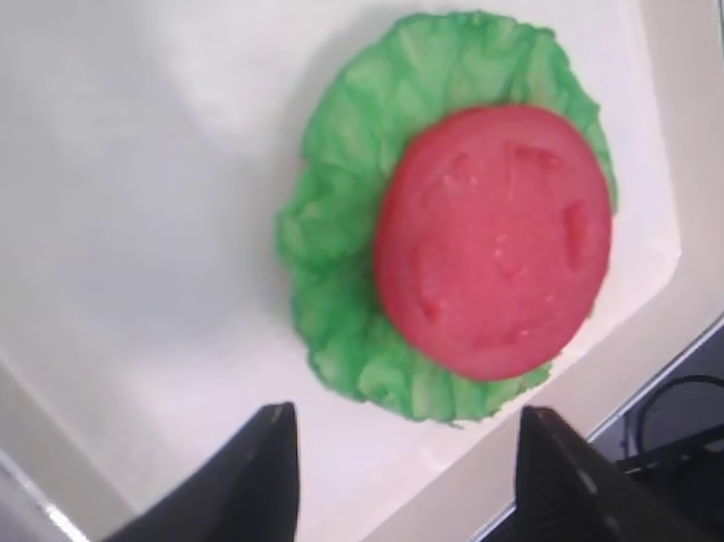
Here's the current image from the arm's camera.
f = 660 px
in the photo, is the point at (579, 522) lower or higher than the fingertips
lower
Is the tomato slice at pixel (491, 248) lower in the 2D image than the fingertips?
no
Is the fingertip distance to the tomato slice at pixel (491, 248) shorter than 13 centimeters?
yes
